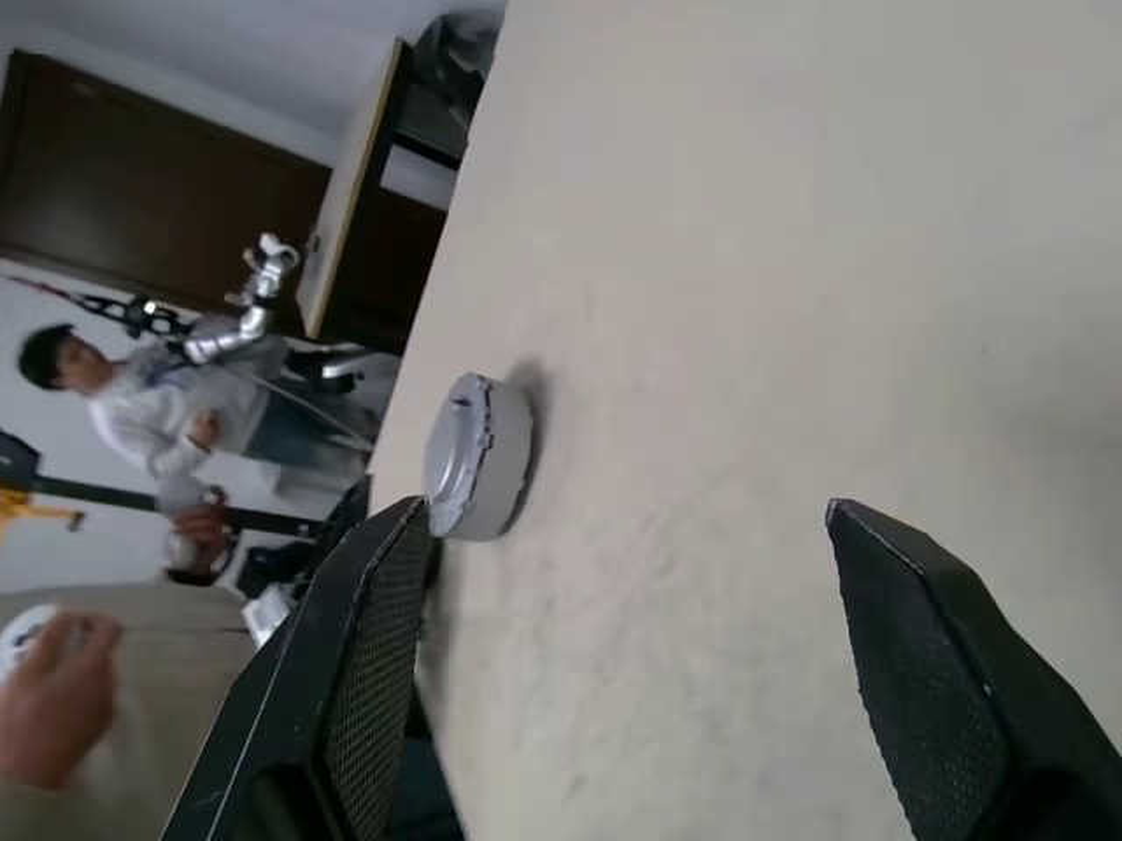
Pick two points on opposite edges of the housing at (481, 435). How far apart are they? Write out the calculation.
Physical size: about 8.3 cm
Edge pixels: (461, 538), (493, 378)
Apparent size = sqrt((493 - 461)^2 + (538 - 378)^2) = 163 px
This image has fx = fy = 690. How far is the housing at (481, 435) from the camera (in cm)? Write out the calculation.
Depth = focal length * physical size / apparent size = 690 * 8.3 / 163 = 35.1 cm
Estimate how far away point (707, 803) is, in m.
0.187
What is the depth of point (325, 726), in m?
0.064
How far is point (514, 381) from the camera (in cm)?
38.9
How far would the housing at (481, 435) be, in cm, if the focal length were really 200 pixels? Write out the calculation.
Depth = focal length * physical size / apparent size = 200 * 8.3 / 163 = 10.2 cm
